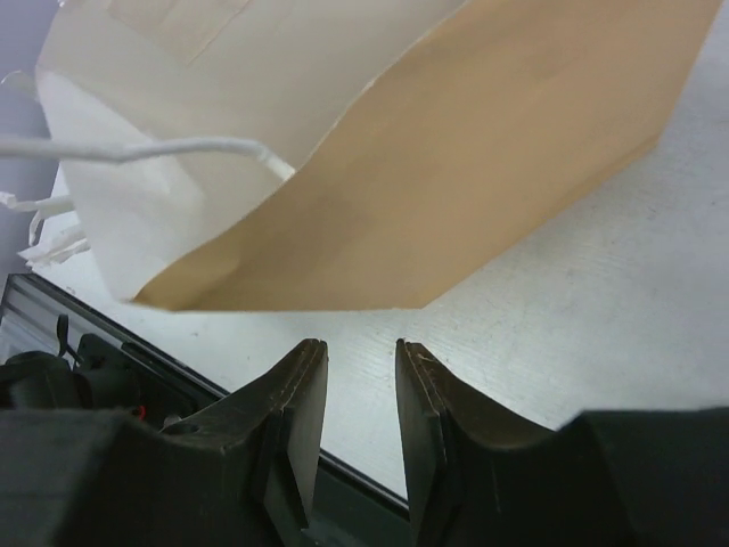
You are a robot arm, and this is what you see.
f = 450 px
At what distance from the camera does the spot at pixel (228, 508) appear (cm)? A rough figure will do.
6 cm
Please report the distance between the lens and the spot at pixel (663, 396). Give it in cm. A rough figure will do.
30 cm
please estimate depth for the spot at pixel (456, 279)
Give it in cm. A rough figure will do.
34 cm
